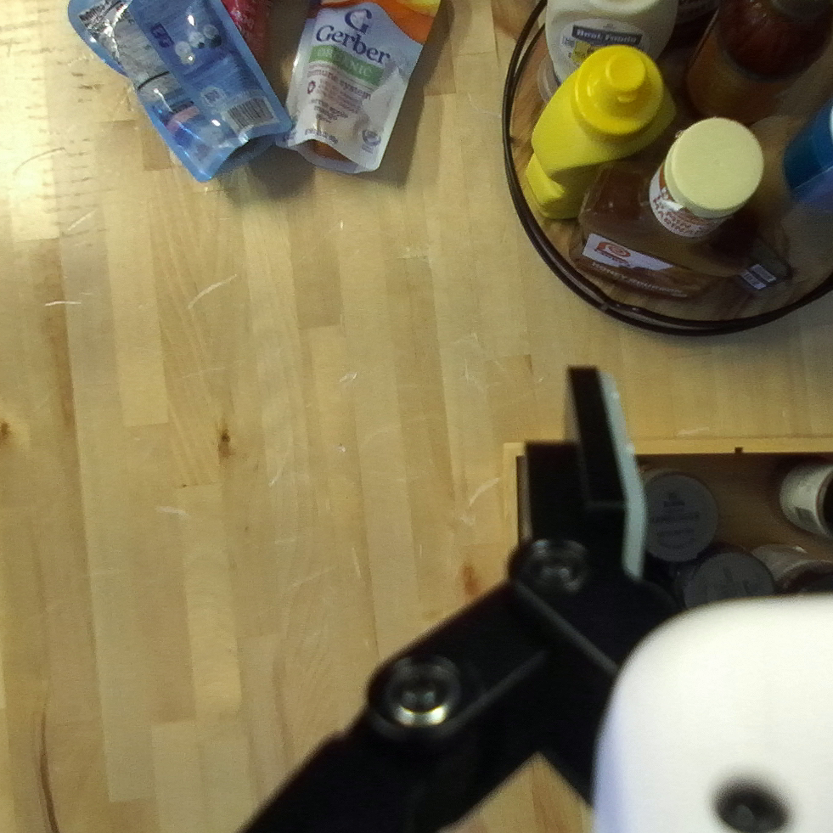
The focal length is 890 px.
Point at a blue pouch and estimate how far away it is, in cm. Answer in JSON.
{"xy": [154, 25], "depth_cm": 51.3}
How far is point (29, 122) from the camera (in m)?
0.553
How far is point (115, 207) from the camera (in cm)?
55.1
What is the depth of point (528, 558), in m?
0.117
